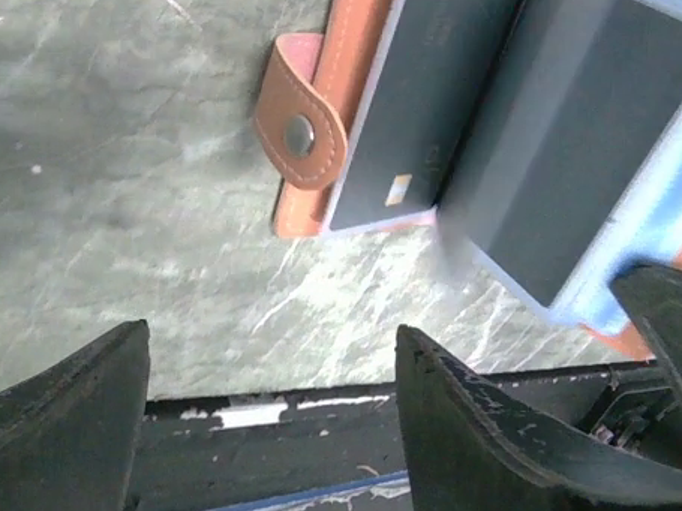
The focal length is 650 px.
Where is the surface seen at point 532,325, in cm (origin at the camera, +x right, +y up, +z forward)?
(9.8, -3.6, 33.9)

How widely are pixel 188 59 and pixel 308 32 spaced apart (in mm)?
34

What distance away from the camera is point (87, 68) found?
0.145 meters

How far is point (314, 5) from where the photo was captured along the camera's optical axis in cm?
16.8

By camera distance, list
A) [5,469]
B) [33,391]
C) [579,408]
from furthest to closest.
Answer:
[579,408] > [33,391] > [5,469]

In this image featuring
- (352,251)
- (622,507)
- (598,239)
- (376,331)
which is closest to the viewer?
(622,507)

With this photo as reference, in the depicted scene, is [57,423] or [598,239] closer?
[57,423]

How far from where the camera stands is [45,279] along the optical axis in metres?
0.170

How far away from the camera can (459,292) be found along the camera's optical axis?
0.932 feet

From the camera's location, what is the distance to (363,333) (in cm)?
26.3

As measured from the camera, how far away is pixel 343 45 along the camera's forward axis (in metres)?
0.171

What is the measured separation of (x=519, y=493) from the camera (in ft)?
0.231

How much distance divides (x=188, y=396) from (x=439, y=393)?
0.144 metres

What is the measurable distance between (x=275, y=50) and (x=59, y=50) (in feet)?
0.173

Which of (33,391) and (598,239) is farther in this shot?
(598,239)

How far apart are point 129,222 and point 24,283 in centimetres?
3.2

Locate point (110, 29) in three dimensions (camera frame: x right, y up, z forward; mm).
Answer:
(-52, 51, 143)

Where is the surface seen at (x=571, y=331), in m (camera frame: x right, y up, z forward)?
(0.128, -0.043, 0.370)

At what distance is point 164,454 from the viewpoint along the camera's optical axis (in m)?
0.237

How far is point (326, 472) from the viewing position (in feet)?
1.019

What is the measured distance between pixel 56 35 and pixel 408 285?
16.3 cm

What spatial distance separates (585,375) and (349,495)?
17.9 cm

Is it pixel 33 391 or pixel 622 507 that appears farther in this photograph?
pixel 33 391
